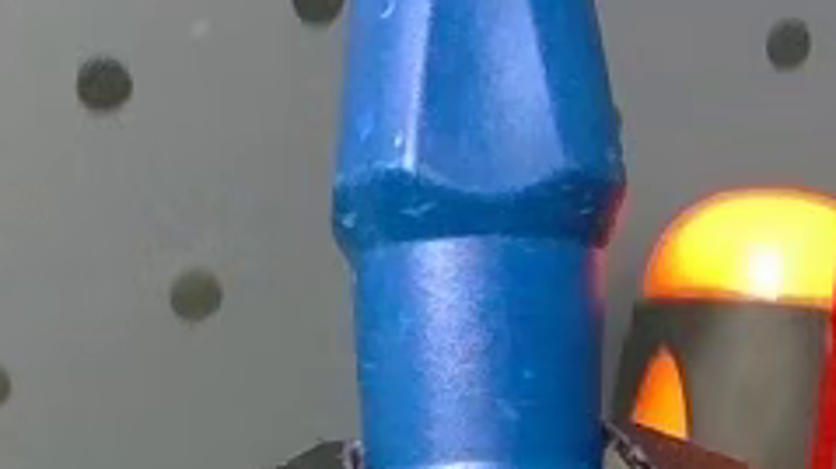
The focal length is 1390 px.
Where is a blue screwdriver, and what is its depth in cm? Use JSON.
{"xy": [470, 463], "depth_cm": 9.0}
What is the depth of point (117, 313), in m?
0.176
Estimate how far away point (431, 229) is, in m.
0.092
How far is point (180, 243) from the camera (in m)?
0.175
